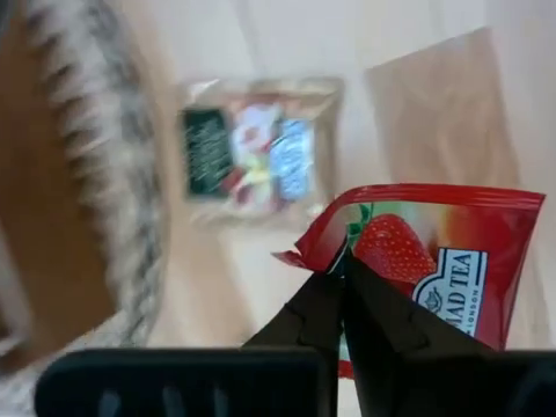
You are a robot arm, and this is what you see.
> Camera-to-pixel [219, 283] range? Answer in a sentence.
Pixel [219, 283] sits about 19.9 cm away.
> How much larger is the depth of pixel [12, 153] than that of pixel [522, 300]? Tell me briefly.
Looks like 4.4 cm.
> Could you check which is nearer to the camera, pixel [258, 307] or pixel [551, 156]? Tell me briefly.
Pixel [551, 156], I think.
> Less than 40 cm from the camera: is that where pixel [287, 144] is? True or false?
true
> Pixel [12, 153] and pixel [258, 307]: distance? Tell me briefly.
Around 13.8 cm.
